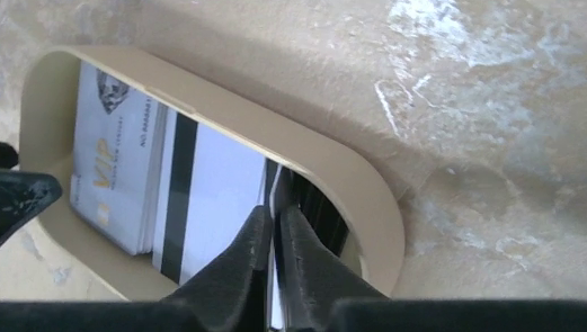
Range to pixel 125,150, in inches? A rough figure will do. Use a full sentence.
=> Seen from the camera, pixel 125,150 lies at a depth of 9in.
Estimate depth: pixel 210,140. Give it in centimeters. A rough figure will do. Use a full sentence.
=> The estimated depth of pixel 210,140 from the camera is 20cm.
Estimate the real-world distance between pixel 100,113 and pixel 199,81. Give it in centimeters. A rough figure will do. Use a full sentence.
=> Taking depth into account, pixel 100,113 and pixel 199,81 are 6cm apart.
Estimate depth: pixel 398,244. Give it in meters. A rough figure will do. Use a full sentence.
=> The camera is separated from pixel 398,244 by 0.18m.
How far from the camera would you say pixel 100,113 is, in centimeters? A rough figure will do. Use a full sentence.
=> The camera sees pixel 100,113 at a depth of 23cm.
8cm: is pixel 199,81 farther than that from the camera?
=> Yes.
